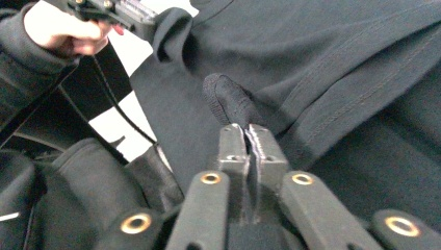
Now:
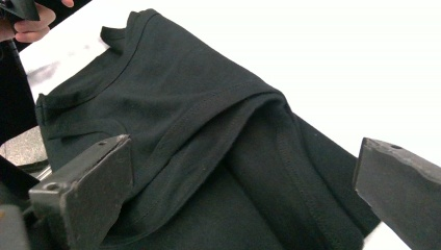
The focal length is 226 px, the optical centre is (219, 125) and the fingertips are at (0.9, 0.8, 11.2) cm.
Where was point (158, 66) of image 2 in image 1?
[273, 8]
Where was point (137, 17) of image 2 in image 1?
out of view
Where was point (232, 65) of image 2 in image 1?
out of view
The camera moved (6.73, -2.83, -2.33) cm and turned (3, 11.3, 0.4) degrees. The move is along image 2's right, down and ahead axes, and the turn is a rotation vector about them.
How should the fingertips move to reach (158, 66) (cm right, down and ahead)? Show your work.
Match in image 1: (273, 8)
Lens distortion: small
Without the rotation = (273, 8) rotated by (-3, -11.3, -0.4) degrees = (226, 25)
Parallax in x = 226 − 158 = 68 px
Pixels from centre = 226 − 219 = 7 px
Depth = (focal length × move right − pixels from centre × move ahead) ÷ parallax = (226 × 6.73 − 7 × (-2.33)) ÷ 68 = (1520.98 − (-16.31)) ÷ 68 = 1537.29 ÷ 68 = 22.6 cm
Right of the camera = (x − centre x) × depth ÷ focal length = (158 − 219) × 22.6 ÷ 226 = -6.1 cm
Down from the camera = (y − centre y) × depth ÷ focal length = (66 − 125) × 22.6 ÷ 226 = -5.9 cm
From the fingertips = (right, down, depth) − fingertips = (-6.1, -5.9, 22.6) − (0.9, 0.8, 11.2) = (-7.0, -6.7, 11.4) cm
Between the fingers? no
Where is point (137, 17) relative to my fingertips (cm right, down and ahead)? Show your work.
Match in image 1: out of view, so can't triangulate
Estimated depth ≈ 26.2 cm
Right of the camera ≈ -9.6 cm
Down from the camera ≈ -12.7 cm
From the fingertips = (right, down, depth) − fingertips = (-9.6, -12.7, 26.2) − (0.9, 0.8, 11.2) = (-10.5, -13.5, 15.0) cm
Between the fingers? no
